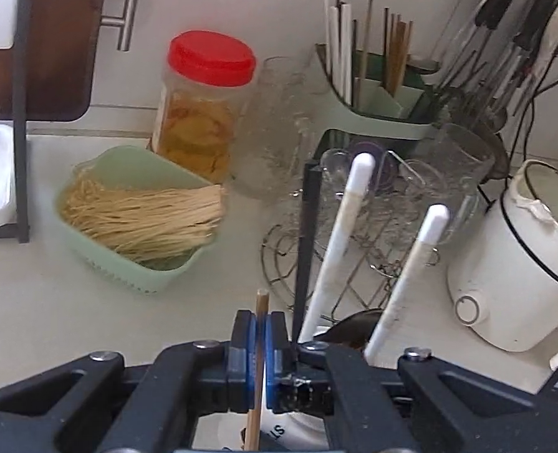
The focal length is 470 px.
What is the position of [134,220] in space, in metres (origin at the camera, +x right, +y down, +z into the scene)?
(-0.125, -0.005, 0.392)

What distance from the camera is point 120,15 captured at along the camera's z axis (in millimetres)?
398

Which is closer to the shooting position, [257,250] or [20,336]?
[20,336]

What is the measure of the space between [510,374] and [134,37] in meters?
0.588

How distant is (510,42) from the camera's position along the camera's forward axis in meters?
0.540

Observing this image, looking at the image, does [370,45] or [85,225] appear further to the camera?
[370,45]

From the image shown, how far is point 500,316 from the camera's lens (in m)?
0.494

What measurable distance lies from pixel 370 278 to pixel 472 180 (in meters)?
0.167

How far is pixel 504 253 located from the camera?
1.555 feet

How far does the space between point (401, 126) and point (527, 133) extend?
0.495 m

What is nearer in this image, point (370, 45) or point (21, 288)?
point (21, 288)

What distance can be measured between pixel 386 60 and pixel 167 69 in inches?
10.43

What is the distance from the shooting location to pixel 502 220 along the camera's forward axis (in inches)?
19.04

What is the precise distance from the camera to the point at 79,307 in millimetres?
379

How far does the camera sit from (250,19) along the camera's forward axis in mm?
500

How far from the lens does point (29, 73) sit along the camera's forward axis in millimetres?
376

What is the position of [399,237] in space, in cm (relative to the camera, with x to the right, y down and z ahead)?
(13.3, 1.2, 50.2)
